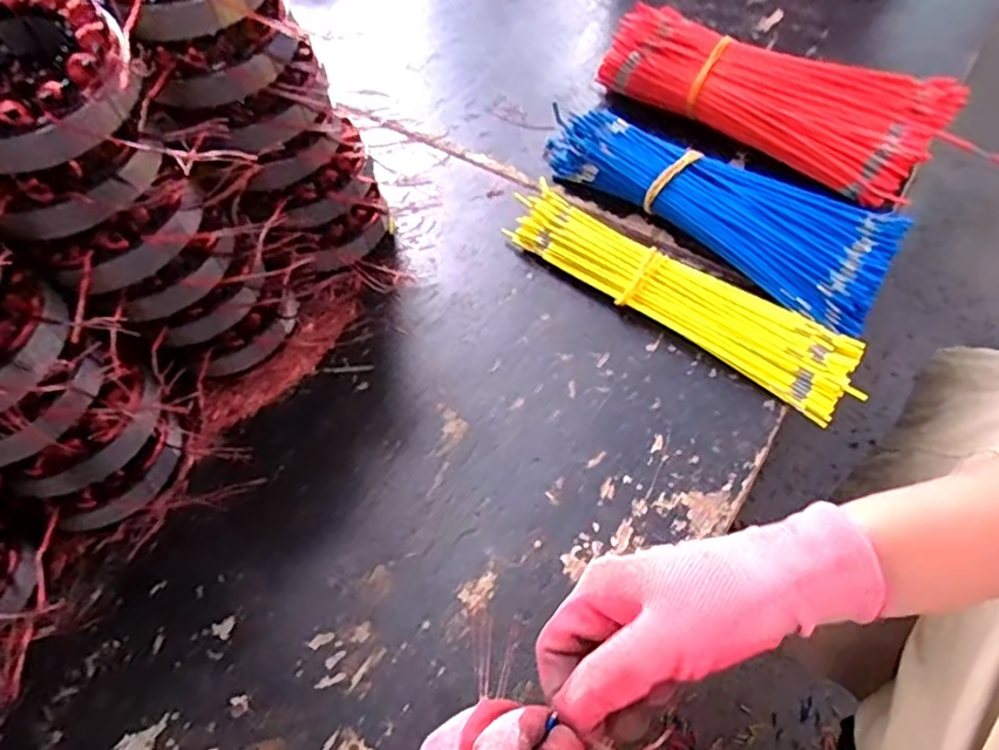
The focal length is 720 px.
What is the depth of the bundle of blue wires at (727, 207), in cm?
49.8
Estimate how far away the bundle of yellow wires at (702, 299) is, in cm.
46.5
